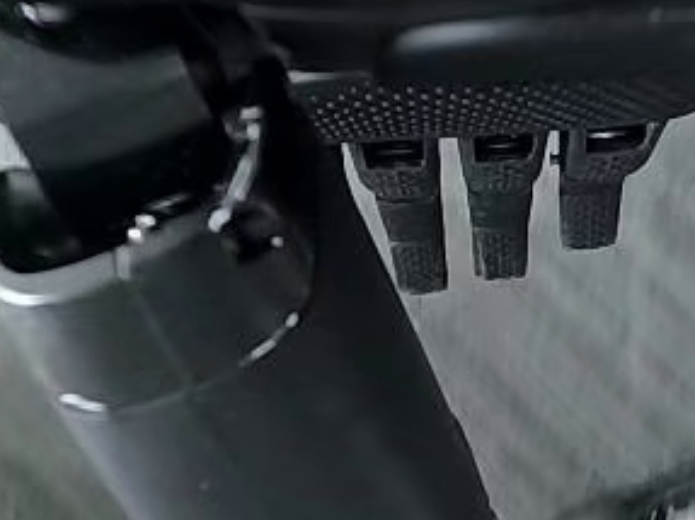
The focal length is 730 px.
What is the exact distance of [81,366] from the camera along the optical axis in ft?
0.239

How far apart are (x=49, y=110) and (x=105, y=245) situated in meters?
0.012

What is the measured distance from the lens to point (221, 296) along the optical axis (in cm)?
7.1

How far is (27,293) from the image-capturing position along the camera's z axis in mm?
71

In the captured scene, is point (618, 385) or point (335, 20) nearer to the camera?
point (335, 20)

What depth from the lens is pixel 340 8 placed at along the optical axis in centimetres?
6.1

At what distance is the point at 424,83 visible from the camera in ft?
0.233

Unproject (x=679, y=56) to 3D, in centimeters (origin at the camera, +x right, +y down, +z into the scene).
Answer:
(2.9, -1.8, 6.4)

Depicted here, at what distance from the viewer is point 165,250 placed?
2.71 inches

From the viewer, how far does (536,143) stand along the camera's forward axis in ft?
0.360

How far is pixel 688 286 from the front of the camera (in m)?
0.569

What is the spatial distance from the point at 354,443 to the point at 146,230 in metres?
0.032

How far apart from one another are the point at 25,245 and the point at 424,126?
4.1 cm

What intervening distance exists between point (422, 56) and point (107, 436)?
49 mm

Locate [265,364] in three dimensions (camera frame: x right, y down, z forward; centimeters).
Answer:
(-0.8, 1.1, 7.5)

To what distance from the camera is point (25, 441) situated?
808 mm

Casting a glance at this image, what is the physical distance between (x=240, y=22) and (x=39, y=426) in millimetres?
821

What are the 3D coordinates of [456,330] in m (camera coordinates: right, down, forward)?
(0.098, 0.062, 0.641)

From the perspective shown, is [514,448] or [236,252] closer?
[236,252]

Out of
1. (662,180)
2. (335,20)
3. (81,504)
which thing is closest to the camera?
(335,20)

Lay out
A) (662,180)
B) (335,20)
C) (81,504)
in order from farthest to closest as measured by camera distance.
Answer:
(81,504) → (662,180) → (335,20)
